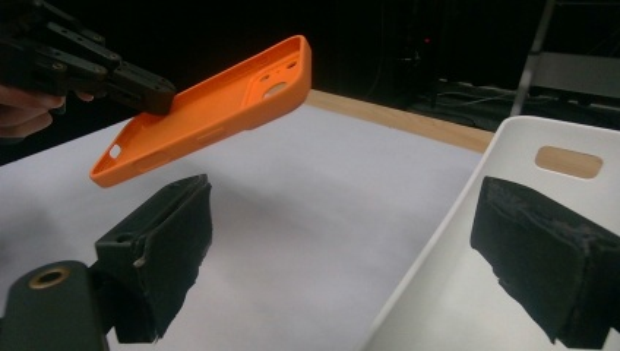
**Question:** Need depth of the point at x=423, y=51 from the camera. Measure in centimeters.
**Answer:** about 183.8 cm

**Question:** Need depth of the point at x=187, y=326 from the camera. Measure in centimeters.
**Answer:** about 23.5 cm

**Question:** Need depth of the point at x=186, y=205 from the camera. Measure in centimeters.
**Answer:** about 7.7 cm

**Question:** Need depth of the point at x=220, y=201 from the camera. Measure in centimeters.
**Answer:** about 35.2 cm

